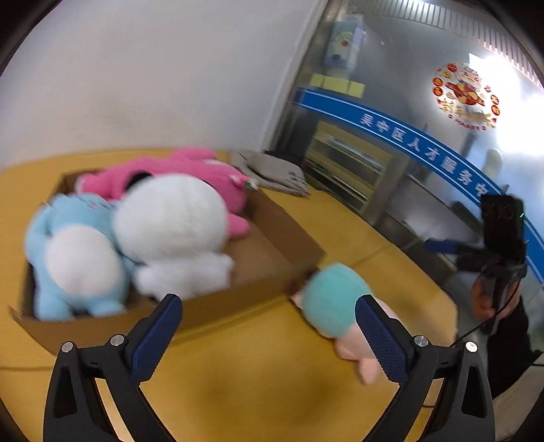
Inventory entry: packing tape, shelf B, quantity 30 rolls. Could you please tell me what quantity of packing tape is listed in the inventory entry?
The entry lists 30 rolls of packing tape.

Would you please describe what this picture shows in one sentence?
The picture shows an open box of soft plush toys on a yellowish table, with another plush toy lying beside it and black gripper jaws in the foreground.

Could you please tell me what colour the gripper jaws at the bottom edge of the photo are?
The gripper jaws are black.

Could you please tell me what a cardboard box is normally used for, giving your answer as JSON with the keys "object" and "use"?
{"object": "cardboard box", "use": "storing, packing and carrying things"}

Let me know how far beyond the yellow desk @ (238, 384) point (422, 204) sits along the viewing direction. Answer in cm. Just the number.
44.9

